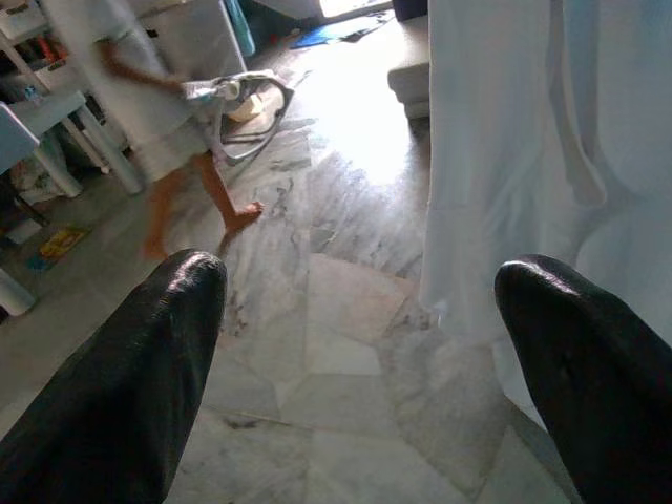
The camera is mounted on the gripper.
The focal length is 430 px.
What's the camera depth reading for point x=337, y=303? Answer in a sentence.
Point x=337, y=303 lies at roughly 40.8 in from the camera.

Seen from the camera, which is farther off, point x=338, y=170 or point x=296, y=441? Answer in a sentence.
Of the pair point x=338, y=170 and point x=296, y=441, the one farther out is point x=338, y=170.

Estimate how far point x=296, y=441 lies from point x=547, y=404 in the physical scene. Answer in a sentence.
The Euclidean distance from point x=547, y=404 to point x=296, y=441 measures 32.7 in.

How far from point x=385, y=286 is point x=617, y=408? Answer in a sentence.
The distance separating point x=617, y=408 and point x=385, y=286 is roughly 38.5 in.

